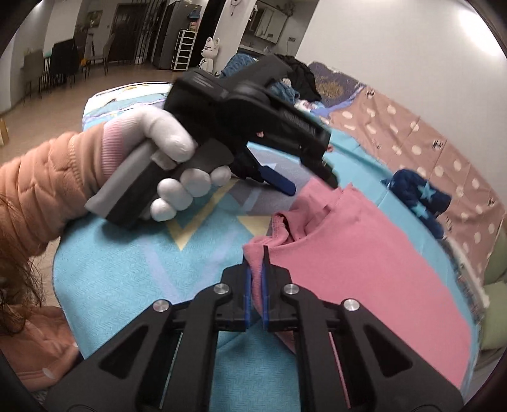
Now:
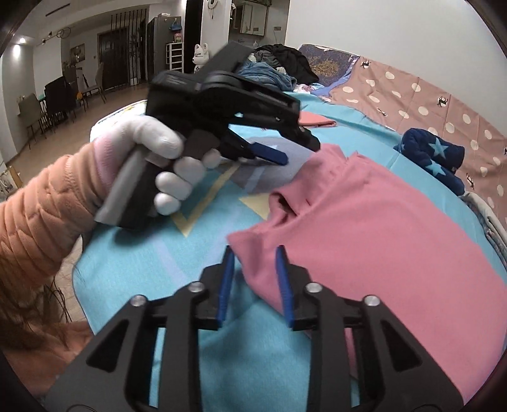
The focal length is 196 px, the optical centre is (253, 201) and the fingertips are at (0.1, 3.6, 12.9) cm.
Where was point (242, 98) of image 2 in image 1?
[269, 117]
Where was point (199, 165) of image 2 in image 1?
[207, 180]
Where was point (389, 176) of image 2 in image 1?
[377, 213]
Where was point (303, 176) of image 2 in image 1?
[302, 202]
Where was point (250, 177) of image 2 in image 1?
[249, 195]
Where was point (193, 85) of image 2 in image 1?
[220, 91]
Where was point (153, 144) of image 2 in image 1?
[163, 142]
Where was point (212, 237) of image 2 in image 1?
[207, 254]
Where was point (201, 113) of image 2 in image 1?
[221, 122]
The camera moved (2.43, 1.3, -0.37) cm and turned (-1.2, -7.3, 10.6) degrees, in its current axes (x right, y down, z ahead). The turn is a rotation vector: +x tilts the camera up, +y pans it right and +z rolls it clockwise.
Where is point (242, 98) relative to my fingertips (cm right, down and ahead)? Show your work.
In image 1: (269, 117)
Lens distortion: large, but it has little effect on this depth
Corrected for the turn = (269, 117) rotated by (1.2, 7.3, -10.6) degrees = (278, 107)
Disparity in x = 278 - 242 = 36 px
Pixels from centre = 278 - 253 = 25 px
Depth = (focal length · move right - pixels from centre · move ahead) / disparity = (196 · 2.43 - 25 · (-0.37)) / 36 = (476.28 - (-9.25)) / 36 = 485.53 / 36 = 13.5 cm
Right of the camera ≈ -0.8 cm
Down from the camera ≈ -7.9 cm
From the fingertips = (right, down, depth) - fingertips = (-0.8, -7.9, 13.5) - (0.1, 3.6, 12.9) = (-0.9, -11.5, 0.6) cm
Would closing now pinch that exact spot? no
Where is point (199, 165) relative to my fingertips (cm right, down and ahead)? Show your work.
In image 1: (207, 180)
Lens distortion: small
Corrected for the turn = (207, 180) rotated by (1.2, 7.3, -10.6) degrees = (229, 183)
Disparity in x = 229 - 199 = 30 px
Pixels from centre = 229 - 253 = -24 px
Depth = (focal length · move right - pixels from centre · move ahead) / disparity = (196 · 2.43 - (-24) · (-0.37)) / 30 = (476.28 - 8.88) / 30 = 467.4 / 30 = 15.6 cm
Right of the camera ≈ -4.5 cm
Down from the camera ≈ -2.9 cm
From the fingertips = (right, down, depth) - fingertips = (-4.5, -2.9, 15.6) - (0.1, 3.6, 12.9) = (-4.6, -6.5, 2.7) cm
Would closing now pinch that exact spot? no
